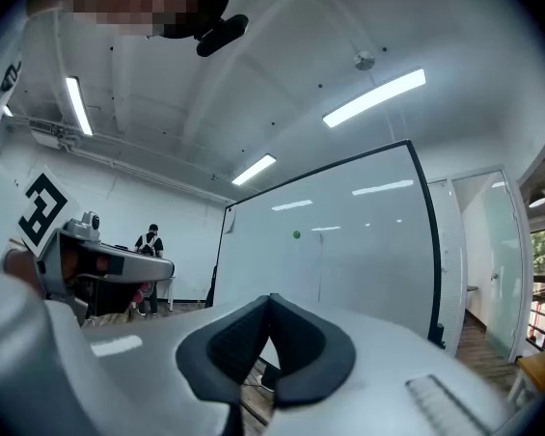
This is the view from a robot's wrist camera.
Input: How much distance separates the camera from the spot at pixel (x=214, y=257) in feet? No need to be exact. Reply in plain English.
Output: 12ft or so.
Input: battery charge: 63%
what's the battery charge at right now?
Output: the battery charge is at 63%.
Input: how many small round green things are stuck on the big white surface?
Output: just one
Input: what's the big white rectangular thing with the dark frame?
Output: a whiteboard
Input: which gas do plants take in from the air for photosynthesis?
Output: carbon dioxide
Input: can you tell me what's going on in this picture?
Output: a wide fisheye view from a gripper with dark fingers in a white room, with a big whiteboard ahead, strip lights on the ceiling, someone standing in the background and a doorway on the right.
